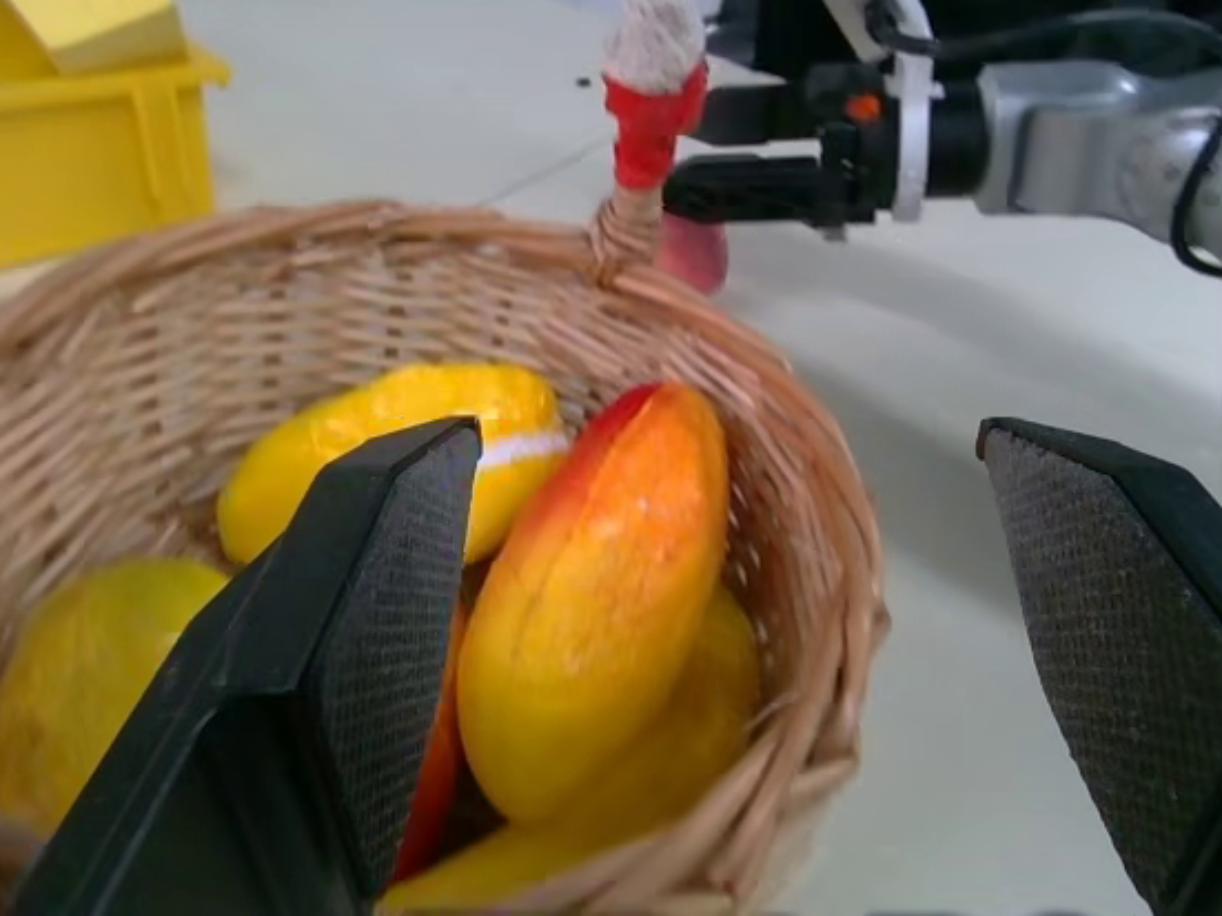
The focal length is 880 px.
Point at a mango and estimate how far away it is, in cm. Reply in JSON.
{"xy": [599, 584], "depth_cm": 18.7}
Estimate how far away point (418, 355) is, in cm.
26.4
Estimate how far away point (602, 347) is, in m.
0.26
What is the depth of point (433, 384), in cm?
23.6
